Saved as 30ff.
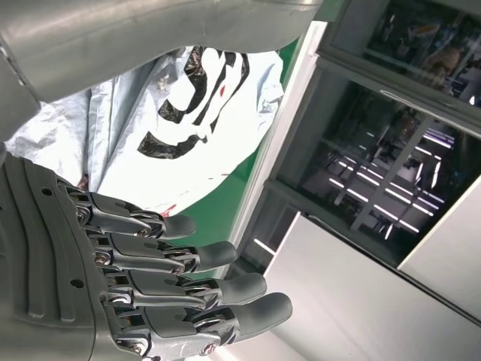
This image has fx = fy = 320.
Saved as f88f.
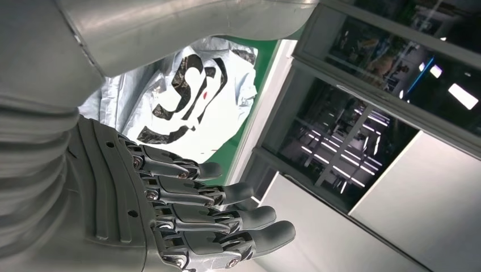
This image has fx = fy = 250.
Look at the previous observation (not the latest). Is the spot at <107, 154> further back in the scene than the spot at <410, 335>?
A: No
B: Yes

A

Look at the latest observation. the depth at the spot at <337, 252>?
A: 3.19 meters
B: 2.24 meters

B

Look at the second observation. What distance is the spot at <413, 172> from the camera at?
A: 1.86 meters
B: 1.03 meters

A

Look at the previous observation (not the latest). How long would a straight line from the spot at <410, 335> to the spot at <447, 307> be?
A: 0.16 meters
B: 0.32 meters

B

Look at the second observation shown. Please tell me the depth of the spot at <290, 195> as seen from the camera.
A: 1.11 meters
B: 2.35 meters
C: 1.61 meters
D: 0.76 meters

B

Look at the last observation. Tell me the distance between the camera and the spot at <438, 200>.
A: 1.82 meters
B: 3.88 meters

A

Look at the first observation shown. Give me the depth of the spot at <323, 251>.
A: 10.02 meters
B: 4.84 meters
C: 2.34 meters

C

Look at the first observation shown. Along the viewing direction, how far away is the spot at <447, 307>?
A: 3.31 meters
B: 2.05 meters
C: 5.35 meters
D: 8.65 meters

B

